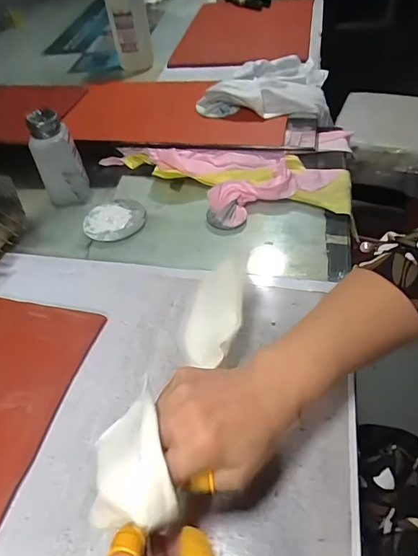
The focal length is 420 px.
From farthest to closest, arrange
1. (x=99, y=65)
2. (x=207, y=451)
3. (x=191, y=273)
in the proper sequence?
(x=99, y=65), (x=191, y=273), (x=207, y=451)

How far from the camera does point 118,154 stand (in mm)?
671

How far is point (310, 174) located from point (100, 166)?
0.331 meters

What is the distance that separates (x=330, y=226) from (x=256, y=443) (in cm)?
32.8

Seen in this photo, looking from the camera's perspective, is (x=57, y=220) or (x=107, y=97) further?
(x=107, y=97)

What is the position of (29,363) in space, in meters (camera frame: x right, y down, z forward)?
(-0.176, 0.084, 0.408)

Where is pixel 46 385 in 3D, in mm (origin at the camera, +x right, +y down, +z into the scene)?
(-153, 101, 395)

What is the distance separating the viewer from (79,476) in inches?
13.56

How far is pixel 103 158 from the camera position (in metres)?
0.662

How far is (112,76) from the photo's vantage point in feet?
2.937

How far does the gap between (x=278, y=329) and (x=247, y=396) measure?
150mm

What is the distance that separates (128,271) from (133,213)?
110mm

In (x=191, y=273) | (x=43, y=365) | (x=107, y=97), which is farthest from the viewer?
(x=107, y=97)

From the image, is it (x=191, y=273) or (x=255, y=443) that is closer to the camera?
(x=255, y=443)

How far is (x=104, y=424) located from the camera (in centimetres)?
37.1

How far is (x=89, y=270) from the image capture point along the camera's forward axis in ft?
1.638

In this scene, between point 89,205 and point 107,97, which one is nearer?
point 89,205

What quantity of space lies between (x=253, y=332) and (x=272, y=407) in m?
0.145

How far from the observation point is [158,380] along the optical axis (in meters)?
0.393

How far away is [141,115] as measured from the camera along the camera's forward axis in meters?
0.902

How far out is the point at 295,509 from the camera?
0.315 meters

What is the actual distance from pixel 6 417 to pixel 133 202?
0.321 m

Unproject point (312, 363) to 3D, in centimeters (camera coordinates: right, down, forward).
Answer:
(7.5, 6.1, 30.4)
